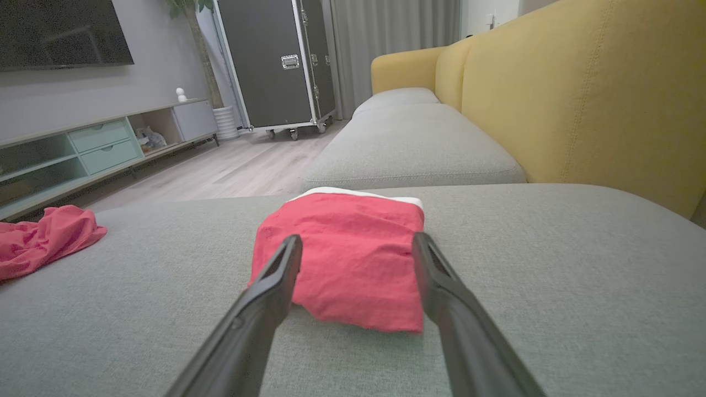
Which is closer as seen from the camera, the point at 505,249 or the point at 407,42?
the point at 505,249

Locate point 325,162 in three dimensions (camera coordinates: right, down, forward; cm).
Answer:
(-7.7, -16.0, 74.1)

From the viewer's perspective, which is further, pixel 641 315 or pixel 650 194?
pixel 650 194

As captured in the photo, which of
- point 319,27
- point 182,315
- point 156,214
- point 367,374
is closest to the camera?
point 367,374

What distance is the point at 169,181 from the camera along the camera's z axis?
2.037m

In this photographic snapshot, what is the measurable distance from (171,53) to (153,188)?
5.941 ft

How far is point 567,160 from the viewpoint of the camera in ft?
1.782

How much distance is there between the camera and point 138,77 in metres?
2.443

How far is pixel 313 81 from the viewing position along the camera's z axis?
2.582 m

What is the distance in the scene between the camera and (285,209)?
0.290 metres

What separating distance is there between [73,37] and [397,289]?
2992 mm

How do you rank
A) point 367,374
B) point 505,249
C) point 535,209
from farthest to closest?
point 535,209 → point 505,249 → point 367,374

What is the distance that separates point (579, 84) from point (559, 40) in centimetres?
12.2

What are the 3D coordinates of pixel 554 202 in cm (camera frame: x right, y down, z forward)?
(27.6, -2.6, 36.9)

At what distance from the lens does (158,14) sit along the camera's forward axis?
2620 millimetres

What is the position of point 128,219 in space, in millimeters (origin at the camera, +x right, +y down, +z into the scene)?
(-402, -3, 477)

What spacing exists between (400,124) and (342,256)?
881 millimetres

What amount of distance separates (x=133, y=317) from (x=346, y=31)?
3.770m

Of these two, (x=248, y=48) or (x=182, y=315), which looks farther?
(x=248, y=48)

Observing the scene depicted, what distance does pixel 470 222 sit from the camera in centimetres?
32.9

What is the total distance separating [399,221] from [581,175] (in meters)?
0.512

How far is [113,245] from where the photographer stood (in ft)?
1.265

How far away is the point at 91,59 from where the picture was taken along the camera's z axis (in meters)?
1.981
